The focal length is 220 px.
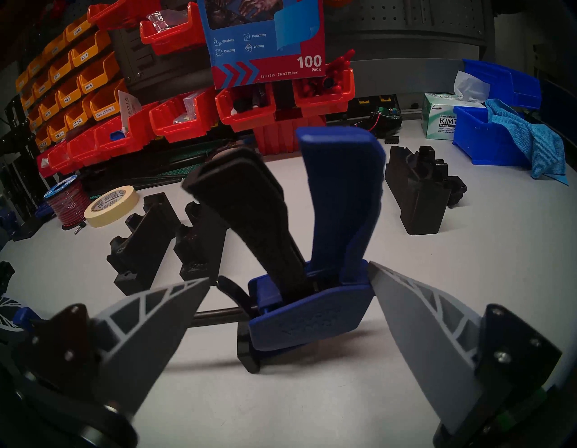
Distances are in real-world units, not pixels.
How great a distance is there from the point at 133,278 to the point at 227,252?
108 millimetres

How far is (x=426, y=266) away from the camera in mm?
206

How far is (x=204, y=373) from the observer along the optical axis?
0.164 m

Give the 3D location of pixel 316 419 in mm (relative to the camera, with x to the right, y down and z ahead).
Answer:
(22, 133, 129)

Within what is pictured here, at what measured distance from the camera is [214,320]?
0.138 m

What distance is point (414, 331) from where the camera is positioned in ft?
0.230

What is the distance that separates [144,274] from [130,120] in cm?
34.5

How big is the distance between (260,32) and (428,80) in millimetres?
419

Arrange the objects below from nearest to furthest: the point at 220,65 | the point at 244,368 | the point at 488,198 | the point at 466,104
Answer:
the point at 244,368, the point at 488,198, the point at 220,65, the point at 466,104

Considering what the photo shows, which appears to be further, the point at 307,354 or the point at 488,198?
the point at 488,198

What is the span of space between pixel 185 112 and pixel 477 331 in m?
0.595

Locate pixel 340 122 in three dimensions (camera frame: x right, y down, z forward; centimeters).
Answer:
(15.5, -27.6, 59.1)

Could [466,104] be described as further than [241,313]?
Yes

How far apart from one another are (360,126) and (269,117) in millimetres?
231

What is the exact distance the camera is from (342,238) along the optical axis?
0.330ft

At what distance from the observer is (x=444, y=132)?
1.352 ft

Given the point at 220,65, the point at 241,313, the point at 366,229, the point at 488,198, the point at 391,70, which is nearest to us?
the point at 366,229

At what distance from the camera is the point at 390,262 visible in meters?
0.218

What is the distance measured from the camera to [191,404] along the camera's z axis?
0.146 metres

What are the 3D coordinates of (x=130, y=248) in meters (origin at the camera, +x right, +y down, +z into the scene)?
(-0.167, 0.029, 0.223)

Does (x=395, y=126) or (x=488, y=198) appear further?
(x=395, y=126)

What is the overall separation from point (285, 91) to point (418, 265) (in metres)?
0.364

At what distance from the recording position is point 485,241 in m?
0.211
